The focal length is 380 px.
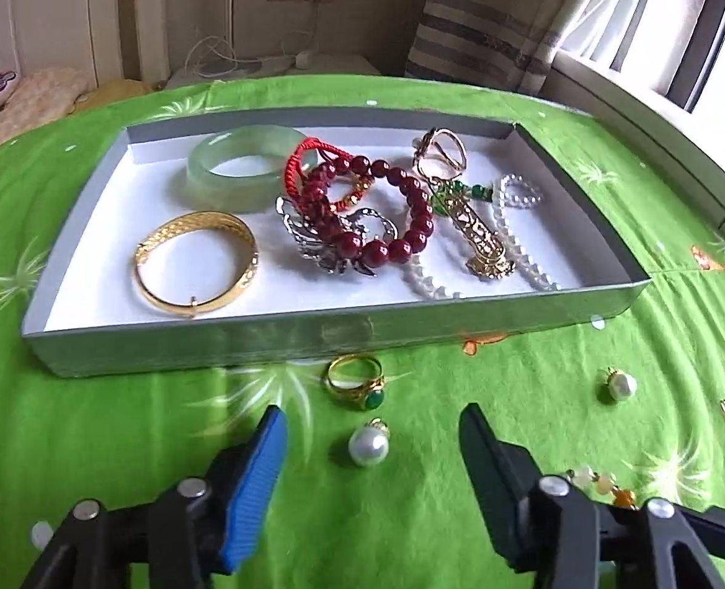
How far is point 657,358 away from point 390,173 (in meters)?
0.189

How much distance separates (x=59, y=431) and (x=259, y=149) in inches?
7.77

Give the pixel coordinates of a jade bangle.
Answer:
(245,166)

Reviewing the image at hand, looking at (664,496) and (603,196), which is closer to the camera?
(664,496)

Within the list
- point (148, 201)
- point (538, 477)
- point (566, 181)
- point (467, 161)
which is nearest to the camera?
point (538, 477)

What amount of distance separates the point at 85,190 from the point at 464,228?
0.666ft

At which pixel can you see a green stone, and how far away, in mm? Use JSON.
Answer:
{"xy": [357, 389], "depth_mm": 140}

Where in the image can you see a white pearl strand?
[503, 228]

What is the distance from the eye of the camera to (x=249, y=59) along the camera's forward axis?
31.48 inches

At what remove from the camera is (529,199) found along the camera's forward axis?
0.761 ft

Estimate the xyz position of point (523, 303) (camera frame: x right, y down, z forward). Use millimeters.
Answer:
(65, 3, 144)

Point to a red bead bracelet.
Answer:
[376, 216]

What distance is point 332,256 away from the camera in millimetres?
167

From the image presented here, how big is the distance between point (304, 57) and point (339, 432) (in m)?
0.880

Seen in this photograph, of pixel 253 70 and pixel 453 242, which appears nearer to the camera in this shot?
pixel 453 242

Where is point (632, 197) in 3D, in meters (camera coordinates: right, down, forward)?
(0.255, -0.098, 0.291)

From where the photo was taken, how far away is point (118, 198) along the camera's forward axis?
193 millimetres

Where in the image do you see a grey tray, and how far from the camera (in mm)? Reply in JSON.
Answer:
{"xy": [202, 340], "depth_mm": 122}

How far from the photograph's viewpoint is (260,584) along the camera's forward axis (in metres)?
0.092

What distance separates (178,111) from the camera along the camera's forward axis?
277 millimetres

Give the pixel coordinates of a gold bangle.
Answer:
[196, 265]

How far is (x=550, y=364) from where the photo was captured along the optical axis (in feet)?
0.523

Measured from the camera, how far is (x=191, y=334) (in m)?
0.118
